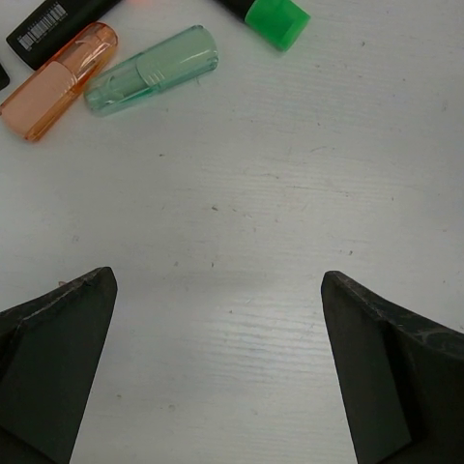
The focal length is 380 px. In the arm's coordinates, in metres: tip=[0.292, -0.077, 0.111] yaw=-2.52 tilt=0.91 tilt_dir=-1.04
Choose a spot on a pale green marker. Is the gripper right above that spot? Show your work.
Pale green marker: at (151, 70)
Going straight down, the gripper lands at: (205, 265)
Gap right in the image ≈ -0.034 m
Gap up in the image ≈ 0.117 m
Image right, in the arm's axes = (cos(yaw), sin(yaw)) = (cos(-2.52), sin(-2.52)) = (-0.813, -0.582)
Image up, in the arm's axes = (-sin(yaw), cos(yaw)) = (0.582, -0.813)
Move = gap right × image right + gap up × image up = -0.034 × (-0.813, -0.582) + 0.117 × (0.582, -0.813) = (0.096, -0.075) m
Target = tip + move = (0.292, -0.077) + (0.096, -0.075) = (0.388, -0.152) m
Length of the move = √(0.096² + (-0.075)²) = 0.122 m
Lined up (within 0.02 m)? 0.122 ≥ 0.02, so no
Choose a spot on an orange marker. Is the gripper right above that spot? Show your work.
Orange marker: at (59, 82)
Going straight down, the gripper lands at: (205, 265)
Gap right in the image ≈ -0.088 m
Gap up in the image ≈ 0.107 m
Image right, in the arm's axes = (cos(yaw), sin(yaw)) = (cos(-2.52), sin(-2.52)) = (-0.813, -0.582)
Image up, in the arm's axes = (-sin(yaw), cos(yaw)) = (0.582, -0.813)
Move = gap right × image right + gap up × image up = -0.088 × (-0.813, -0.582) + 0.107 × (0.582, -0.813) = (0.134, -0.036) m
Target = tip + move = (0.292, -0.077) + (0.134, -0.036) = (0.426, -0.113) m
Length of the move = √(0.134² + (-0.036)²) = 0.139 m
Lined up (within 0.02 m)? 0.139 ≥ 0.02, so no
